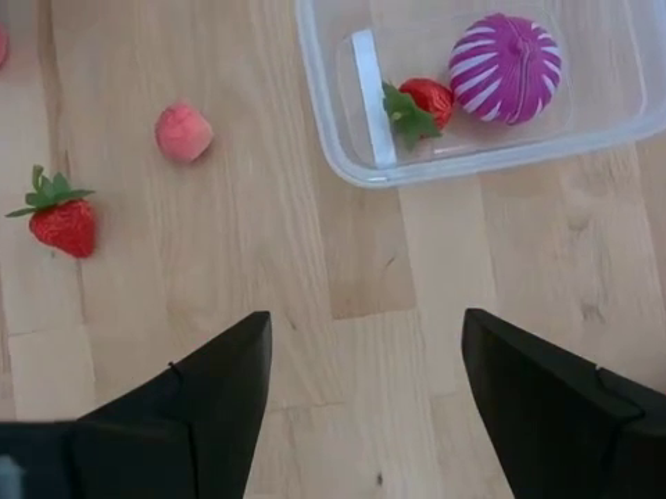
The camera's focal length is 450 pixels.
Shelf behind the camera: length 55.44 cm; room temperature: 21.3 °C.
Question: distance camera the small pink fruit seen at <185, 135>
Answer: 23.6 cm

Question: What depth does the camera see point <186, 97> at?
Answer: 26.1 cm

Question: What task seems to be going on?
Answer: The gripper seems to be sorting small toy fruits into a clear plastic container.

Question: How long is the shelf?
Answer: The shelf is 55.44 cm long.

Question: How far from the camera would you say the small strawberry seen at <421, 101> is?
Answer: 23.4 cm

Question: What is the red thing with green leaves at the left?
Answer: It is a strawberry, probably a toy one.

Question: Where along the depth axis is the pink striped fruit seen at <505, 68>, counting from the camera?
Answer: 22.1 cm

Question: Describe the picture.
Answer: A black two-fingered gripper is above a light wooden surface with a strawberry, small pink round objects, and a clear plastic container holding another strawberry and a purple and white striped ball.

